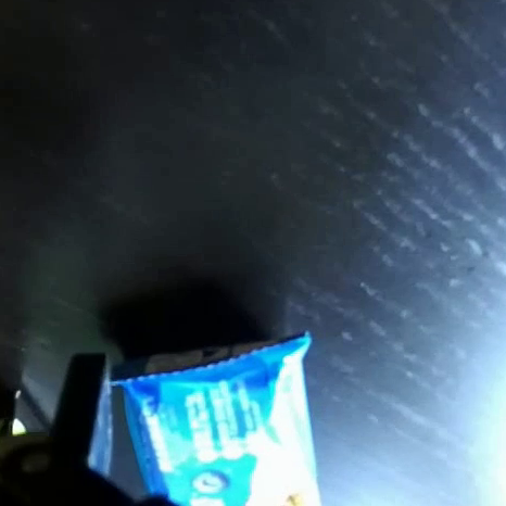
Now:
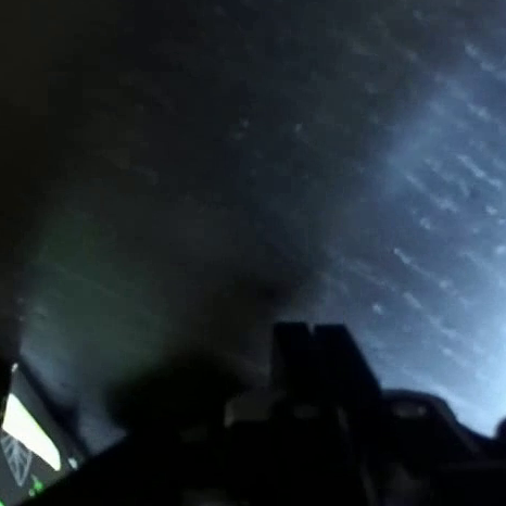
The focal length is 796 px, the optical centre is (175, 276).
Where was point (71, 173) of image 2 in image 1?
[72, 217]
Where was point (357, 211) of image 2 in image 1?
[327, 249]
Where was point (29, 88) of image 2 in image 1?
[37, 144]
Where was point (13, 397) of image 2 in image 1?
[17, 422]
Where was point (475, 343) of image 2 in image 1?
[433, 366]
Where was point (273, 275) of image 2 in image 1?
[252, 306]
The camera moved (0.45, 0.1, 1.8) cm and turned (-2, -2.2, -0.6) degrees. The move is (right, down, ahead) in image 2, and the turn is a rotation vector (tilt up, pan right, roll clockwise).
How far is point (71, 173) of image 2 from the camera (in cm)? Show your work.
Match in image 1: (72, 217)
Lens distortion: small
Corrected for the turn = (72, 217) rotated by (2, 2.2, 0.6) degrees = (103, 188)
Parallax in x = 103 - 71 = 32 px
Pixels from centre = 103 - 175 = -72 px
Depth = (focal length * move right - pixels from centre * move ahead) / parallax = (796 * 0.45 - (-72) * 1.8) / 32 = (358.2 - (-129.6)) / 32 = 487.8 / 32 = 15.2 cm
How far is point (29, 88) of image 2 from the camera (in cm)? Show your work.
Match in image 1: (37, 144)
Lens distortion: small
Corrected for the turn = (37, 144) rotated by (2, 2.2, 0.6) degrees = (69, 115)
Parallax in x = 69 - 29 = 40 px
Pixels from centre = 69 - 175 = -106 px
Depth = (focal length * move right - pixels from centre * move ahead) / parallax = (796 * 0.45 - (-106) * 1.8) / 40 = (358.2 - (-190.8)) / 40 = 549 / 40 = 13.7 cm
